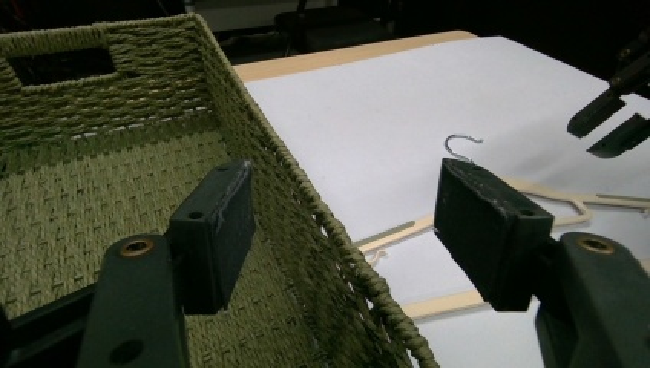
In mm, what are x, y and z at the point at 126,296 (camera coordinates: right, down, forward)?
(-34, 19, 57)

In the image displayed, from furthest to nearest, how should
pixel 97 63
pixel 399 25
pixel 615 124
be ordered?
1. pixel 97 63
2. pixel 399 25
3. pixel 615 124

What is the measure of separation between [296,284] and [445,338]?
0.113m

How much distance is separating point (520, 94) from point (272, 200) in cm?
46.9

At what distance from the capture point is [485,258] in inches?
3.21

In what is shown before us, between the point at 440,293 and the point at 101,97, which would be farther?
the point at 101,97

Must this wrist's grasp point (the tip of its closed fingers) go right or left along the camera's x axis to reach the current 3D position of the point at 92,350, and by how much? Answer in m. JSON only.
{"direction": "left", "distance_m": 0.043}

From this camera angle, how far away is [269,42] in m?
2.084

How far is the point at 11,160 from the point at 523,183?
535 millimetres

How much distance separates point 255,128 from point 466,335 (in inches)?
8.27

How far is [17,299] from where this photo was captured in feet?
0.765

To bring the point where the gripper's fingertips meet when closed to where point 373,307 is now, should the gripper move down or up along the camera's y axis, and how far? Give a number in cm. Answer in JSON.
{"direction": "down", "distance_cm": 4.2}

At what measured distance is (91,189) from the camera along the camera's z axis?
0.311m

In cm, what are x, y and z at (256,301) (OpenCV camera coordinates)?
(-5.0, 8.5, 24.2)

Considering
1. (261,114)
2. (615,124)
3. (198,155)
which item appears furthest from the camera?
(615,124)

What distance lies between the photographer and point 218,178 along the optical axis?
92 millimetres

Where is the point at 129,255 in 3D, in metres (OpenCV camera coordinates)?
(-0.040, 0.015, 0.068)

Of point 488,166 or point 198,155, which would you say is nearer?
point 198,155

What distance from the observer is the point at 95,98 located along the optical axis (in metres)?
0.343

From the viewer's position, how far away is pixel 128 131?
37.4 centimetres

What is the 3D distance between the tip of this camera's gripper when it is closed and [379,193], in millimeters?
228

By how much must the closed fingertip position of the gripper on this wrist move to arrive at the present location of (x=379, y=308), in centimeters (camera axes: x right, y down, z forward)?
(1.1, 4.1, 1.4)

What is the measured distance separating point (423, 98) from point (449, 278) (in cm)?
29.6

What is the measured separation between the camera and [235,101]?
10.26 inches

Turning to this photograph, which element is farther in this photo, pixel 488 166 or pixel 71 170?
pixel 488 166

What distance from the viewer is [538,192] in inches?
13.95

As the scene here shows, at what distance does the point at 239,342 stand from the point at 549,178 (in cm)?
36.4
